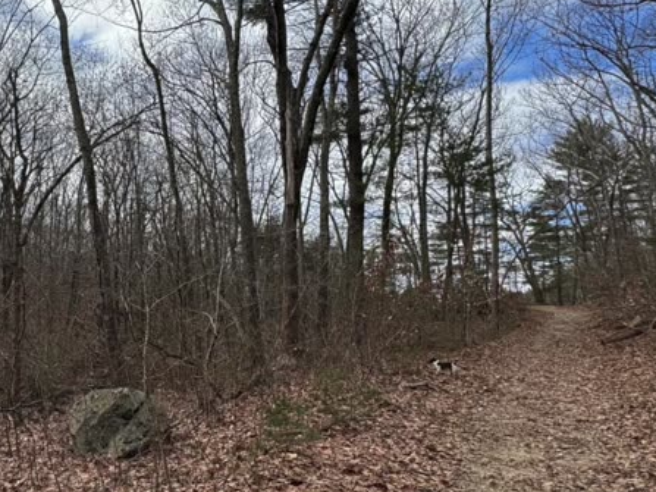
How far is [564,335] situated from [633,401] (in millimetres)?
9433

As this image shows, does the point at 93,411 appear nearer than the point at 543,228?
Yes

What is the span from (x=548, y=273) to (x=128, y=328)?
3478 cm

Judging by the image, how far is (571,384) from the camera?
12.5 metres

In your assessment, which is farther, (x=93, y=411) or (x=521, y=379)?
(x=521, y=379)

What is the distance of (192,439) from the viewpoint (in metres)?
8.03

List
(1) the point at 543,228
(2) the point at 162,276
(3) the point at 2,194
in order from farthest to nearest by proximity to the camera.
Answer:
(1) the point at 543,228 > (3) the point at 2,194 > (2) the point at 162,276

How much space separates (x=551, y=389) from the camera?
1205 cm

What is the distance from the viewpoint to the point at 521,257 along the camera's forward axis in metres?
36.0

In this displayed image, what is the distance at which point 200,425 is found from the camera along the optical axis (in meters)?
8.78

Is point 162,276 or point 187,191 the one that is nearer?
point 162,276

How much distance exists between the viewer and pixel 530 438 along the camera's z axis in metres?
8.76

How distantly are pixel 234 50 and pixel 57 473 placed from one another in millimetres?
10773

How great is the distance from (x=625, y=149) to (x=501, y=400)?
14.0 metres

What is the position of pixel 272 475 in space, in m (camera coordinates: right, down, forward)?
(-0.54, 2.25, 6.34)

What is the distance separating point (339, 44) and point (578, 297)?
1226 inches

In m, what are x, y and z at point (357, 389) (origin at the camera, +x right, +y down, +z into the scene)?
(0.36, 2.19, 10.26)

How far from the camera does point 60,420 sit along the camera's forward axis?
871cm

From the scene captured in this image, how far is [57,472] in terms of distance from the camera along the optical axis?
6.73m

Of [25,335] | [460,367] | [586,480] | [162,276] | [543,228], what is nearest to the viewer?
[586,480]

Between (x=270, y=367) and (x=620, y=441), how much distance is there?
455 cm

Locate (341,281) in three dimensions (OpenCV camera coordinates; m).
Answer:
(0.14, 0.68, 12.72)

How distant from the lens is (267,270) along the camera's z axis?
14939 mm
